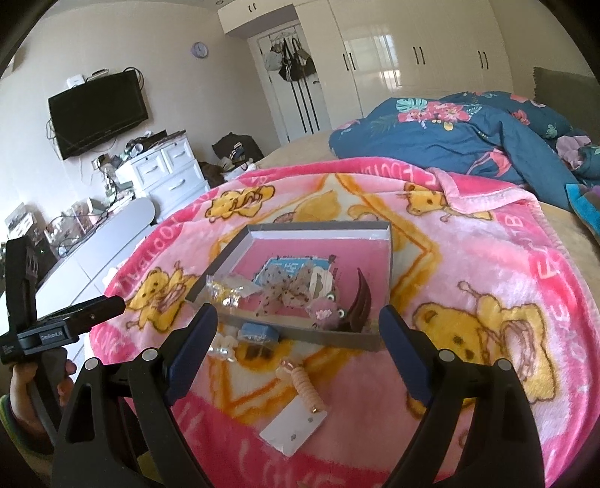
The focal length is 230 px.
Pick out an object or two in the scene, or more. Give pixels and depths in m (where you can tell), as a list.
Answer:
- box [388, 240]
- white card [293, 428]: 0.178 m
- pink coil hair tie [306, 387]

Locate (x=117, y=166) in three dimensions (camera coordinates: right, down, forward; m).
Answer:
(-1.262, -0.560, 1.166)

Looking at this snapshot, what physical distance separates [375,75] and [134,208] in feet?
8.56

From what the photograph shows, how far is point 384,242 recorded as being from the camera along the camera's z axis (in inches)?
15.69

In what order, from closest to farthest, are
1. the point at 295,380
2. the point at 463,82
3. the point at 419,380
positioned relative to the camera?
the point at 419,380 → the point at 295,380 → the point at 463,82

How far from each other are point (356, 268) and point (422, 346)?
0.29 m

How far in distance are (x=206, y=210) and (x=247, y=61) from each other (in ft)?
10.46

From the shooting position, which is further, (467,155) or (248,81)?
(248,81)

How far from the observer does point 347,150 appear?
74.7 cm

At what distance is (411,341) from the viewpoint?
0.08m

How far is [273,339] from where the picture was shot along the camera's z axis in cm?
27.1

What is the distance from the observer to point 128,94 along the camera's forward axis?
108.1 cm

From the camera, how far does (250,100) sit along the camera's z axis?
2.67 metres

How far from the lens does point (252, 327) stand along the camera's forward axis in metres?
0.28

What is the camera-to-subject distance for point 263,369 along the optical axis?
0.842 feet

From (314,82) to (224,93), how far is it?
1304 mm

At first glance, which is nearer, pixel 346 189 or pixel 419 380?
pixel 419 380

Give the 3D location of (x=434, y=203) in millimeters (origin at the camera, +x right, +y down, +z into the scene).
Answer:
(301, -95, 439)
